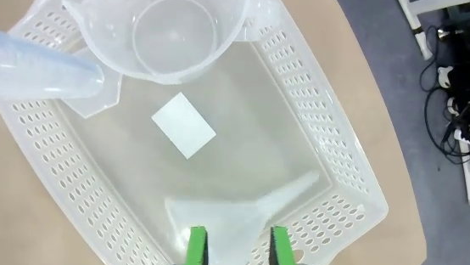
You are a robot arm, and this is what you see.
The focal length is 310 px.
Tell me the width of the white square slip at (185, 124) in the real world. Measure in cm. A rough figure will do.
3 centimetres
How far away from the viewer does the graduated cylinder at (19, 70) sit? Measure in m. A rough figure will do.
0.11 metres
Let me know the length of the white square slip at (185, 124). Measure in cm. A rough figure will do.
5 centimetres
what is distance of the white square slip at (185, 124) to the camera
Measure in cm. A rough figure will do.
27 centimetres
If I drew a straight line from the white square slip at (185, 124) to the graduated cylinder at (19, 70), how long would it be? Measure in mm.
169 millimetres
